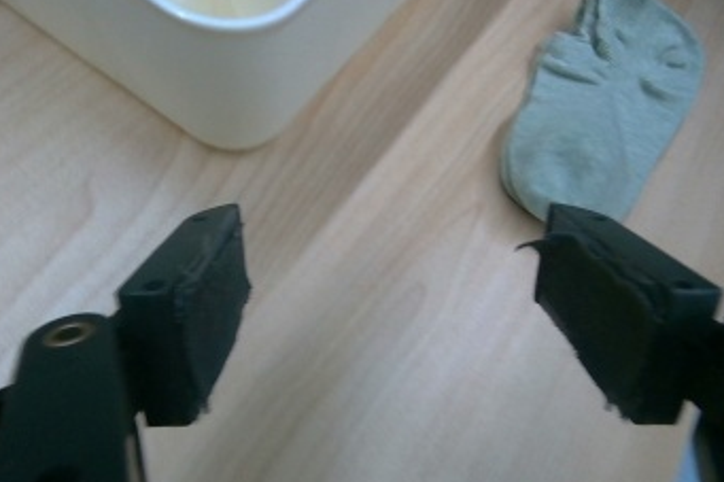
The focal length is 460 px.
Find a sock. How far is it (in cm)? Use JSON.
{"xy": [612, 88], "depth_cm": 23.9}
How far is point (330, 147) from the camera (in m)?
0.206
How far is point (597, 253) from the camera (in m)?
0.083
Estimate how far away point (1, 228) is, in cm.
16.8
